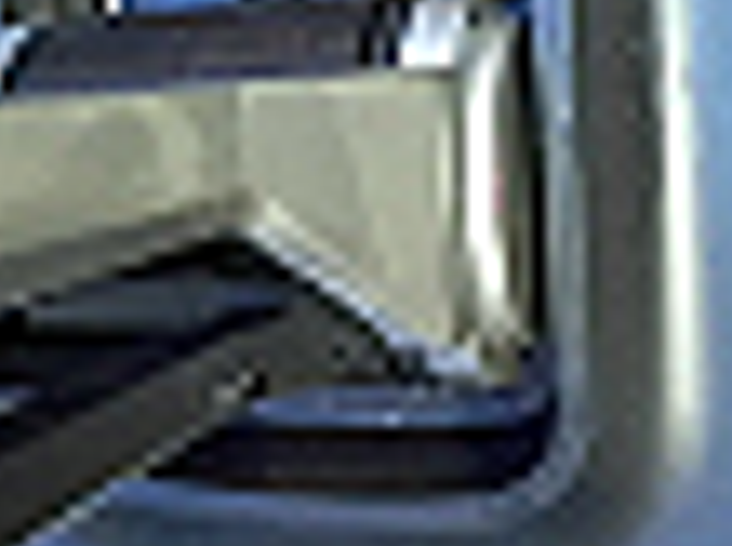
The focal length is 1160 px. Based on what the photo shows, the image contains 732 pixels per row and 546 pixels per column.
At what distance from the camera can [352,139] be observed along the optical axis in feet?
0.896

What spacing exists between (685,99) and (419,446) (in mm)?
149

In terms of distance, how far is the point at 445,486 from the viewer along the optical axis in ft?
1.300

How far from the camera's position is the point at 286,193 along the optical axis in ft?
0.815

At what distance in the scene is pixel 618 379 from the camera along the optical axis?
379 mm

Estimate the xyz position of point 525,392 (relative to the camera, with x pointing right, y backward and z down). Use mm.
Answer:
(55, -408, 41)

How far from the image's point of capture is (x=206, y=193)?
0.730 ft

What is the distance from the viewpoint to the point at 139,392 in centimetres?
20.9

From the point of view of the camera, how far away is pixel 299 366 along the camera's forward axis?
0.874 ft

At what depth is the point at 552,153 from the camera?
35.9 cm

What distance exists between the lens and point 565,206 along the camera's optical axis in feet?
1.186

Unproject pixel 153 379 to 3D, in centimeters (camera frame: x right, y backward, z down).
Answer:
(-3.9, -21.5, 1.9)

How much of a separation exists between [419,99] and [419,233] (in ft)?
0.115

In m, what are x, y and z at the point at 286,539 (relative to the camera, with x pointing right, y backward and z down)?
(-0.028, -0.421, 0.094)

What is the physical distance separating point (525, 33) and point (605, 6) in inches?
1.54

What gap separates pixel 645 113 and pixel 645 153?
0.51 inches

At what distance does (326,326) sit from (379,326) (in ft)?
0.067

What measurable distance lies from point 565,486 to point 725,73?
0.141m
